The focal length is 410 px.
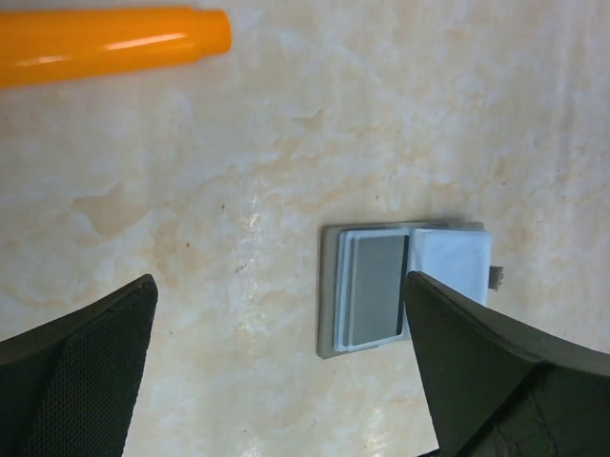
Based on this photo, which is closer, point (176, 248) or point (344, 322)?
point (176, 248)

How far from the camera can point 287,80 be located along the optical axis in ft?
0.92

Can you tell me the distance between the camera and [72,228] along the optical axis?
0.23m

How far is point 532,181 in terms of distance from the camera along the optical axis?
1.405 ft

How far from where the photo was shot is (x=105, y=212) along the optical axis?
0.23m

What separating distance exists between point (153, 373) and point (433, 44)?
32.6cm

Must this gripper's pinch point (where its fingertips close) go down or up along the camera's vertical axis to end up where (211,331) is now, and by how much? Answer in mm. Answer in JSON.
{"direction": "down", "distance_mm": 51}

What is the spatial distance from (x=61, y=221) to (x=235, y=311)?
12.3 cm

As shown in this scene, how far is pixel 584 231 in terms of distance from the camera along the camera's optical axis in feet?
1.61

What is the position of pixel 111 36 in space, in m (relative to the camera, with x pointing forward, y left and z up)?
(0.197, 0.095, 0.095)

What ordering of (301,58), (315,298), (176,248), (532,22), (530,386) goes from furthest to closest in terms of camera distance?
(532,22) → (315,298) → (301,58) → (176,248) → (530,386)

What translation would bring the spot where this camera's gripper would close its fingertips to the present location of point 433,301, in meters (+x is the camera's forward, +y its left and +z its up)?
(-0.028, -0.045, -0.002)

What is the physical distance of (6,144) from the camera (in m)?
0.20

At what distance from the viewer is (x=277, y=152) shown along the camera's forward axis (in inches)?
11.13

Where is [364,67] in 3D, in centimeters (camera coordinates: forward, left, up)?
(30.9, -4.4, 12.1)

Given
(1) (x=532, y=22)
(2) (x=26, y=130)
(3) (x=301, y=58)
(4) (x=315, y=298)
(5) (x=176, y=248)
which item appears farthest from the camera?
(1) (x=532, y=22)

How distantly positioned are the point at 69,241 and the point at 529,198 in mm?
417

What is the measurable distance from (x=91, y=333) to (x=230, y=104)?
198mm

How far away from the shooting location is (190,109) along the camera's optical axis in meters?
0.25

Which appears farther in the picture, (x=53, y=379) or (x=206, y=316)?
(x=206, y=316)

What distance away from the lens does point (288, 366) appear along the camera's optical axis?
1.017 ft

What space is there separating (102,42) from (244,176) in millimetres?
112

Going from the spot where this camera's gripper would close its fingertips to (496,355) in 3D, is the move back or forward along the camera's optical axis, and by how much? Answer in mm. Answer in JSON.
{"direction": "back", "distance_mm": 62}

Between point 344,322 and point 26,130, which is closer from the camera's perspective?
point 26,130

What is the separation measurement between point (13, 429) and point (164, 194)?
0.19 meters

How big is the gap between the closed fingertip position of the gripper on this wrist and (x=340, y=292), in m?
0.17

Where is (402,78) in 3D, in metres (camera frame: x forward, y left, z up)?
(0.328, -0.077, 0.118)
